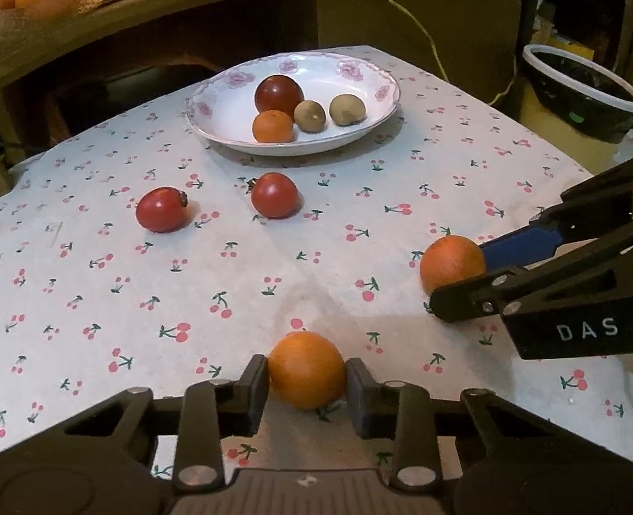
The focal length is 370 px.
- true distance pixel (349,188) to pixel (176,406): 0.20 m
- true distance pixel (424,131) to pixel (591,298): 0.25 m
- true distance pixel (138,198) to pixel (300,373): 0.20 m
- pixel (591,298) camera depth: 0.08 m
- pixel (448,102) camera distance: 0.33 m
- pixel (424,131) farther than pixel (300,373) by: 0.16 m
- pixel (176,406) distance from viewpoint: 0.08 m
